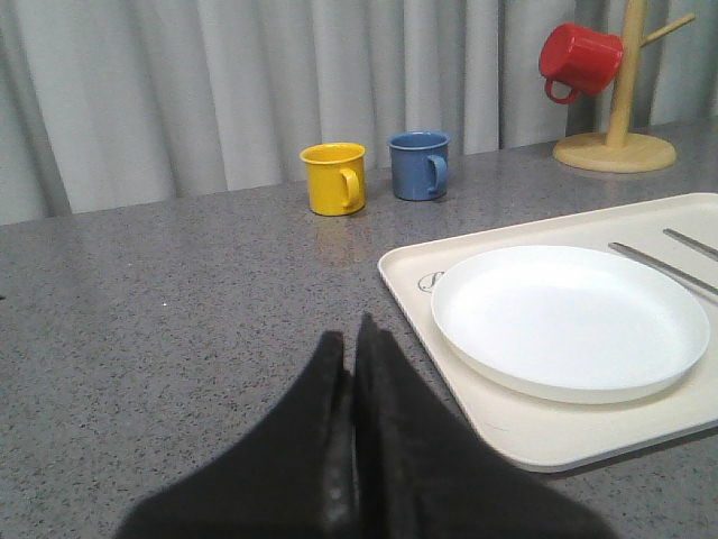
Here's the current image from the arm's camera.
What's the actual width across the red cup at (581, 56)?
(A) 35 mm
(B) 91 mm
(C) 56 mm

B

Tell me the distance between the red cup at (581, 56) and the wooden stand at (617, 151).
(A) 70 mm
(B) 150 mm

B

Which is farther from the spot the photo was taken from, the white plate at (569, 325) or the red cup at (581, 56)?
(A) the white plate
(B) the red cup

B

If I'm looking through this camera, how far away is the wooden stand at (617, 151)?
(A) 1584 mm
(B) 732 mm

B

